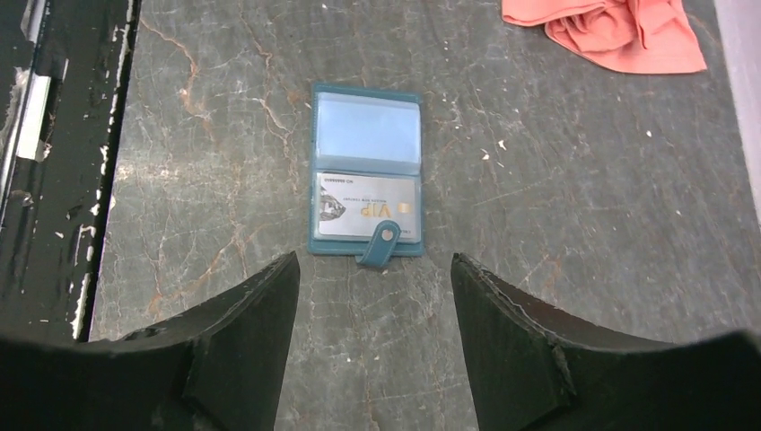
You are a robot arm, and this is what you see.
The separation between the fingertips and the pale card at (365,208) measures 8 in.
